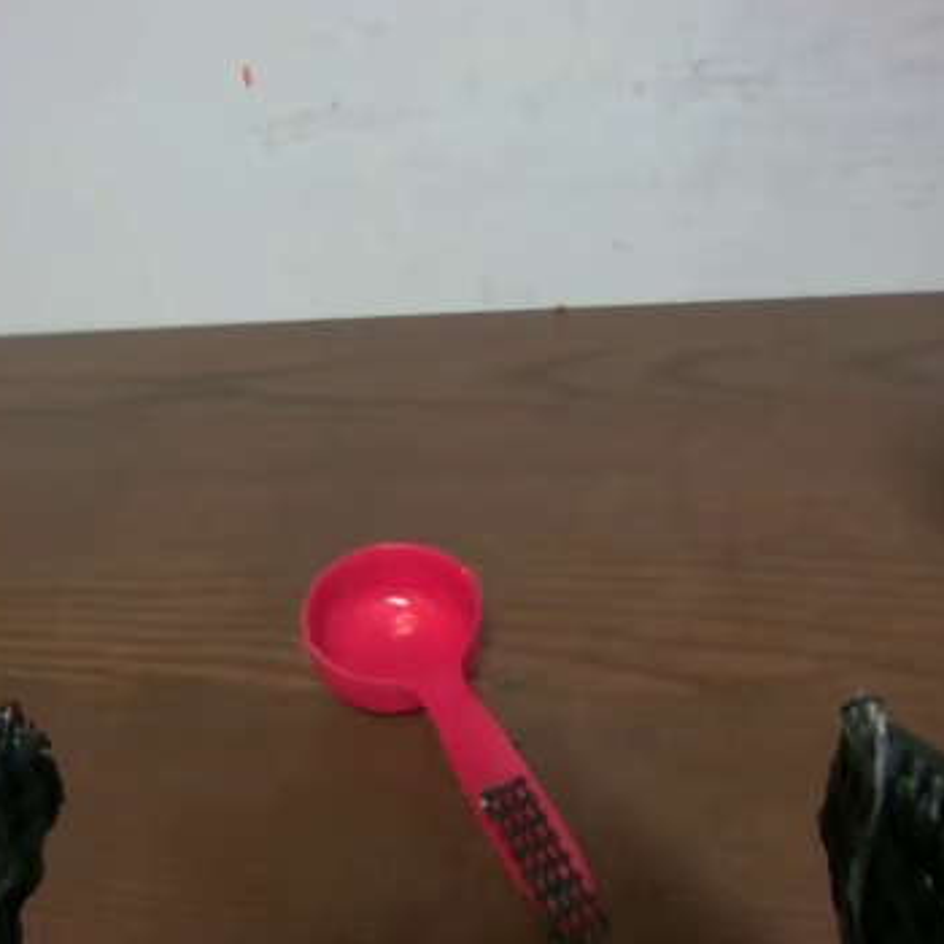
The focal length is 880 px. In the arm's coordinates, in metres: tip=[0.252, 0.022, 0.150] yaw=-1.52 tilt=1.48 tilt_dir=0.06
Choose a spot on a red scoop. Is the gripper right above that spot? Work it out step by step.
Red scoop: pixel (416, 656)
Where the gripper would land: below the picture
Offset right in the picture ≈ -0.027 m
Offset up in the picture ≈ 0.182 m
Picture right, in the arm's axes = (cos(yaw), sin(yaw)) = (cos(-1.52), sin(-1.52)) = (0.051, -0.999)
Picture up, in the arm's axes = (-sin(yaw), cos(yaw)) = (0.999, 0.051)
Move = offset right × picture right + offset up × picture up = -0.027 × (0.051, -0.999) + 0.182 × (0.999, 0.051) = (0.180, 0.036) m
New position = tip + move = (0.252, 0.022) + (0.180, 0.036) = (0.432, 0.058) m
Length of the move = √(0.180² + 0.036²) = 0.184 m
Lined up (within 0.02 m)? 0.184 ≥ 0.02, so no
